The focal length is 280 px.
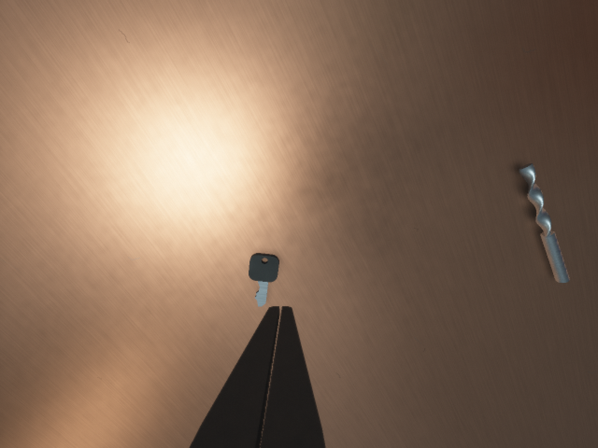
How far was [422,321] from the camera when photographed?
193mm

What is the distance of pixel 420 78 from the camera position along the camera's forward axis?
0.142 metres

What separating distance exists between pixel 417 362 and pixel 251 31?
23.4cm

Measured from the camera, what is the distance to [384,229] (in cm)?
16.9

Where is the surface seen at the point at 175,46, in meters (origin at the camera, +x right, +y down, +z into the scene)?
(-0.059, -0.085, 0.133)

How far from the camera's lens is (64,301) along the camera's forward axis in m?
0.178

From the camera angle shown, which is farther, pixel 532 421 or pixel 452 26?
pixel 532 421

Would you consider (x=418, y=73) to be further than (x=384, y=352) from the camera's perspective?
No

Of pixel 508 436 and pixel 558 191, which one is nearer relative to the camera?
pixel 558 191

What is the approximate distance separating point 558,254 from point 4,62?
31.7cm

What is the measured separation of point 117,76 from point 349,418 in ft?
0.907

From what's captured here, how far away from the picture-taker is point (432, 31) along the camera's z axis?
135mm

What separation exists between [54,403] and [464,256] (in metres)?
0.309

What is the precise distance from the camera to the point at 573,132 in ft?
0.503

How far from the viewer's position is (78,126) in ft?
0.471

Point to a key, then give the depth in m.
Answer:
[263, 273], 0.173 m

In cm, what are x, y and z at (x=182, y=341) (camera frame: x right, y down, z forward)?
(-8.0, 8.1, 19.1)

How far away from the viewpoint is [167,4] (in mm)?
128
